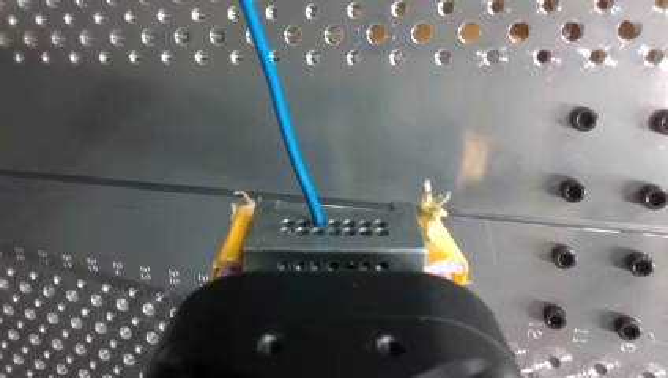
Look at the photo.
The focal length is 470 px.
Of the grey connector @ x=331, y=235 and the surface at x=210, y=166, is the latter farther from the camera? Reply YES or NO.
YES.

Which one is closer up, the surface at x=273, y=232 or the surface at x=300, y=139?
The surface at x=273, y=232.

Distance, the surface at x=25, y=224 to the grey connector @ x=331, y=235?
27.8 cm.

